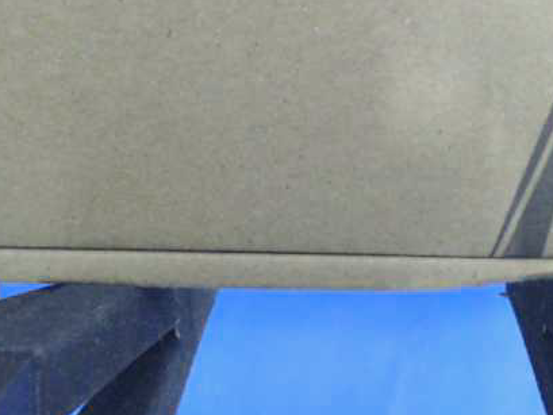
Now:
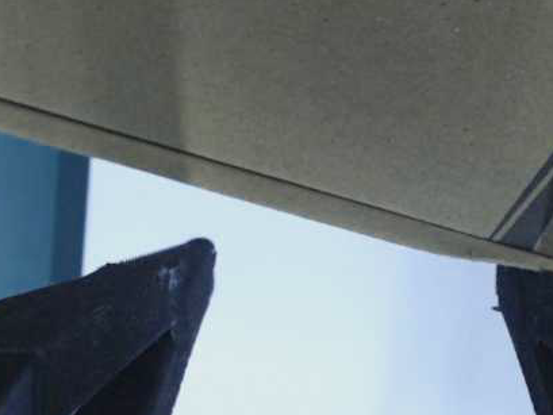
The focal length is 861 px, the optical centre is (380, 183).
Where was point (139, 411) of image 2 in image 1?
on the gripper
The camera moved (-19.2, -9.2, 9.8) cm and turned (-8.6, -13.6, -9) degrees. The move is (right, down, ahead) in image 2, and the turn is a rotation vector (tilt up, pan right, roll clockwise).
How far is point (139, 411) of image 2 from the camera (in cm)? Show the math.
Same point in image 1: it moves with the camera, so can't triangulate
Estimated depth ≈ 12.6 cm
